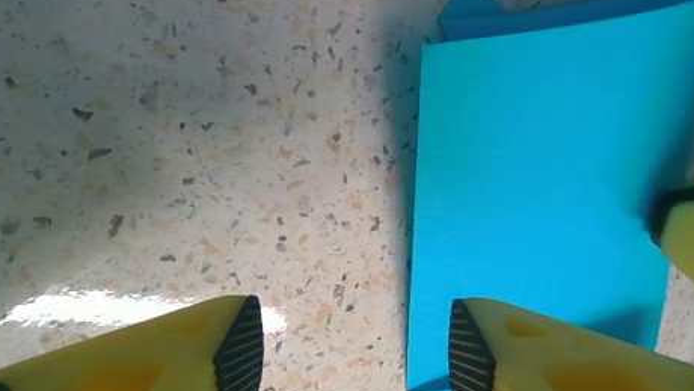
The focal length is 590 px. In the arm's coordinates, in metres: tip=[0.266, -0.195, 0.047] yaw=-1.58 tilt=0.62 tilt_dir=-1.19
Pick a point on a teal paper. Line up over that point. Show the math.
Teal paper: pixel (560, 110)
Spot straight below the gripper: (257, 235)
Gap right in the picture ~ 0.067 m
Gap up in the picture ~ 0.023 m
Picture right, in the arm's axes = (cos(yaw), sin(yaw)) = (cos(-1.58), sin(-1.58)) = (-0.009, -1.000)
Picture up, in the arm's axes = (-sin(yaw), cos(yaw)) = (1.000, -0.009)
Move = gap right * picture right + gap up * picture up = 0.067 * (-0.009, -1.000) + 0.023 * (1.000, -0.009) = (0.022, -0.067) m
Target = tip + move = (0.266, -0.195) + (0.022, -0.067) = (0.288, -0.262) m
Distance to move = sqrt(0.022**2 + (-0.067)**2) = 0.071 m
Lined up to begin with (within 0.02 m)? 0.071 >= 0.02, so no
